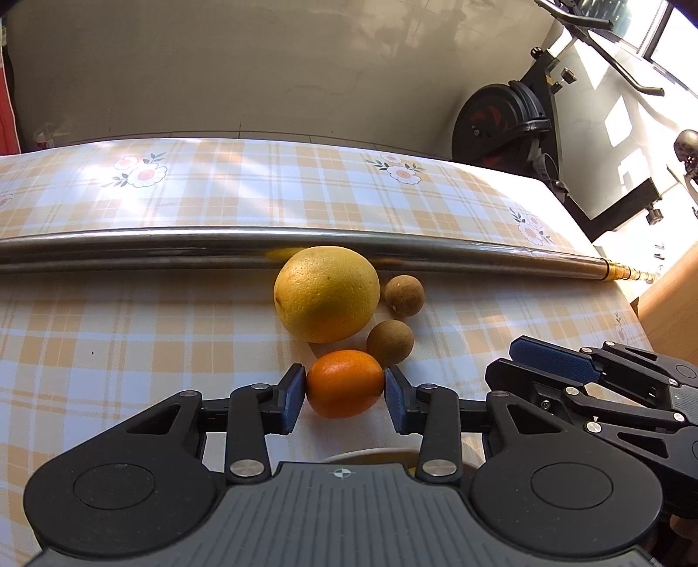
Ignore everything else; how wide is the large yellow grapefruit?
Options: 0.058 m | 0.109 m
0.058 m
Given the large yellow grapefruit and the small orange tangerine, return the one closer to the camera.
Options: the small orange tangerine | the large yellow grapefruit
the small orange tangerine
